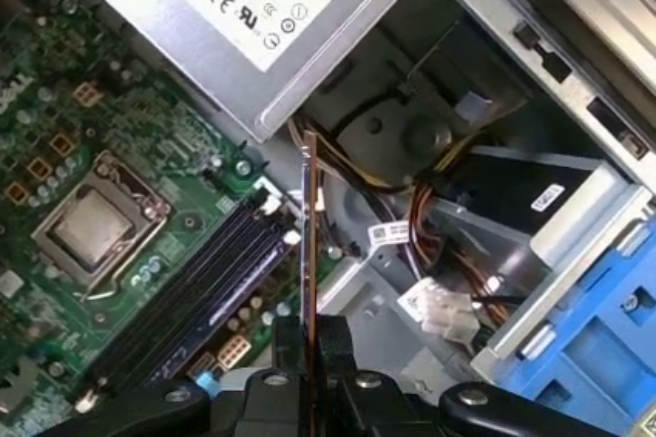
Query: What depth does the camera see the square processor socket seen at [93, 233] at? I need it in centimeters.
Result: roughly 34.1 cm
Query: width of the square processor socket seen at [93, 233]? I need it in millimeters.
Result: roughly 48 mm
